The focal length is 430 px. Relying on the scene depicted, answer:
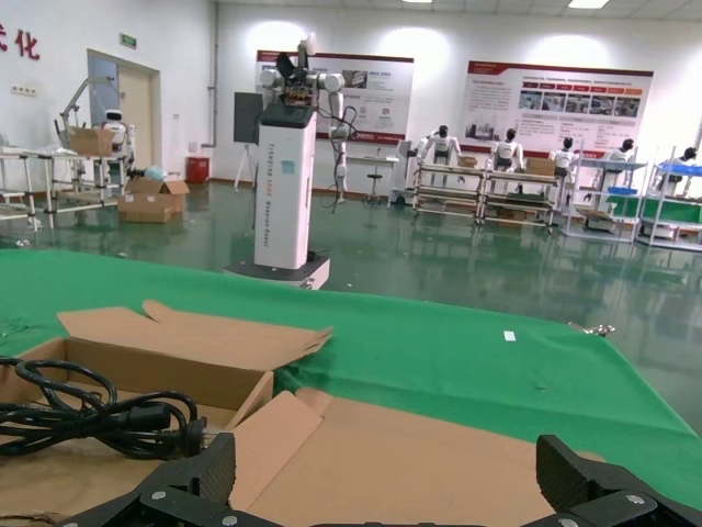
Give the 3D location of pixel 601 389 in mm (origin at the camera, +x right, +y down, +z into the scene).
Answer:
(319, 158, 547)

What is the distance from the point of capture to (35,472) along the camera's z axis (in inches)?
14.03

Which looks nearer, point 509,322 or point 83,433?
point 83,433

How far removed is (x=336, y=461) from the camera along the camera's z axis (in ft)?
1.21

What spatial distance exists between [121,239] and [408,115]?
4.34 metres

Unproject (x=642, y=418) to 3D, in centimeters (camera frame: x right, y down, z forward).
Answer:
(33.0, 17.5, 48.6)

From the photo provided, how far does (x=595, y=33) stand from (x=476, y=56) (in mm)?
1558

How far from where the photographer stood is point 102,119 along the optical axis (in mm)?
5528

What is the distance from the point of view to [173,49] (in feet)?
20.76

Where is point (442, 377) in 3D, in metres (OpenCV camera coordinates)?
(0.115, 0.143, 0.555)

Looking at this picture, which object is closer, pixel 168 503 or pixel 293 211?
pixel 168 503

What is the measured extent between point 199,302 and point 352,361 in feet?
1.06

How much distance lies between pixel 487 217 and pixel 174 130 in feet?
16.02

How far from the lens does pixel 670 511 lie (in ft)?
0.32

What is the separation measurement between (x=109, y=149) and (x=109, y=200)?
0.65 m

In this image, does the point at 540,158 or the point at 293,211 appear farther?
the point at 540,158

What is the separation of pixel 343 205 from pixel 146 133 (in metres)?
3.08

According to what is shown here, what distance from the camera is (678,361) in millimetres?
2441

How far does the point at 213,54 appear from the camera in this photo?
696.4 cm

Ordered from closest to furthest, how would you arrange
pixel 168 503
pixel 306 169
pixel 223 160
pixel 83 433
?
pixel 168 503 → pixel 83 433 → pixel 306 169 → pixel 223 160

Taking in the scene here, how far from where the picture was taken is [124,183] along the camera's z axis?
203.34 inches

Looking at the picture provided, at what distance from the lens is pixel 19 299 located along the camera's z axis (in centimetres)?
69.3

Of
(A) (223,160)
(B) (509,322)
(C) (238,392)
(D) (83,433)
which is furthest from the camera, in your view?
(A) (223,160)
